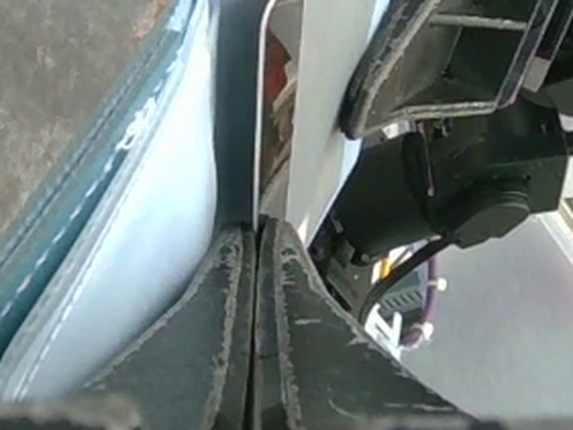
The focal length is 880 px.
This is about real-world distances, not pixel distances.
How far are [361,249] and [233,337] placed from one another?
43.0 centimetres

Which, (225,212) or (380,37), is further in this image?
(380,37)

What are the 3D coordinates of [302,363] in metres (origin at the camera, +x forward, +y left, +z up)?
(0.088, -0.002, -0.014)

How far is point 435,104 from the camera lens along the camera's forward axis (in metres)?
0.223

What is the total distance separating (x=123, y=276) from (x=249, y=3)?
4.3 cm

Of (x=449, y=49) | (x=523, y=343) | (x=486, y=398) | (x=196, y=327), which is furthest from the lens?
(x=523, y=343)

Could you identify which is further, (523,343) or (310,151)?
(523,343)

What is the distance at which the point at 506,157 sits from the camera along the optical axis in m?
0.438

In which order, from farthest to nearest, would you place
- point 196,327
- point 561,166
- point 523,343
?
1. point 523,343
2. point 561,166
3. point 196,327

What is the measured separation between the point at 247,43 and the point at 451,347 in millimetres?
519

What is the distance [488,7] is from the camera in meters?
0.229

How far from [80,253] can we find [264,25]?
44mm

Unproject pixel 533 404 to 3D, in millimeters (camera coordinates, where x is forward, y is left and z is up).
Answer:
(703, -191, -145)

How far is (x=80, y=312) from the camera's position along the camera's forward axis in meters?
0.106

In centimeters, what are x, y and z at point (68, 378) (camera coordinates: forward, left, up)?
(10.5, 2.6, -1.9)

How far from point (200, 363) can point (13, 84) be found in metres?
0.308

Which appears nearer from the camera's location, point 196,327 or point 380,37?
point 196,327

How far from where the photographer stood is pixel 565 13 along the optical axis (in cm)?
25.0

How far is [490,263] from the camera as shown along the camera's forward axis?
725 millimetres

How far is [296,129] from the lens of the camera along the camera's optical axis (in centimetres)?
15.3

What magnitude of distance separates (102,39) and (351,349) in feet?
1.177

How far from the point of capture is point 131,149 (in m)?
0.114

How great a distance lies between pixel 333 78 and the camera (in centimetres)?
16.5
